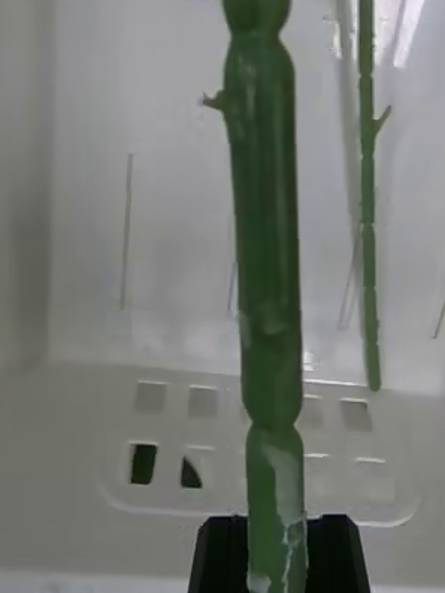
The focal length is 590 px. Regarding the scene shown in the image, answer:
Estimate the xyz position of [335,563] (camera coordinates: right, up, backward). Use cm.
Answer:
(1.7, -4.1, -9.2)

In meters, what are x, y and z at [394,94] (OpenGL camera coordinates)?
(0.074, 0.086, -0.240)

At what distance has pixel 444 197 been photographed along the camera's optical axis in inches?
10.26

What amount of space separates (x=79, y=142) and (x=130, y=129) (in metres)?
0.023

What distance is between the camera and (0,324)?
11.02 inches

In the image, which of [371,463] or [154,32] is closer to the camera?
[154,32]

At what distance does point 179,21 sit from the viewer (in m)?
0.228

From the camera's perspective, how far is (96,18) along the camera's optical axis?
0.228 metres

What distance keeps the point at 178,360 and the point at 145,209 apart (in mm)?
80

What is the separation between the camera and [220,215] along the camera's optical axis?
0.869 feet

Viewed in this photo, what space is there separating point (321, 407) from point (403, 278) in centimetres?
7.5

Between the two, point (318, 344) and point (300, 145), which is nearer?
point (300, 145)

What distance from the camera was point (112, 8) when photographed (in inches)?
8.90

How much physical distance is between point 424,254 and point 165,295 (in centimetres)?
12.5

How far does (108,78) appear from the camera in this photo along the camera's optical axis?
0.239 m

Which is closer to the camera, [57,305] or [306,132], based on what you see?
[306,132]

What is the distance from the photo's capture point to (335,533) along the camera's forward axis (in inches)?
3.82

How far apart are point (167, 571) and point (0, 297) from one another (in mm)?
138

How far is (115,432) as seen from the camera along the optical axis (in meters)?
0.270

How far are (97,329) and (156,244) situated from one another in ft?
0.177

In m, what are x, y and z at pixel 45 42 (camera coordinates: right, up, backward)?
(-0.071, 0.103, -0.233)
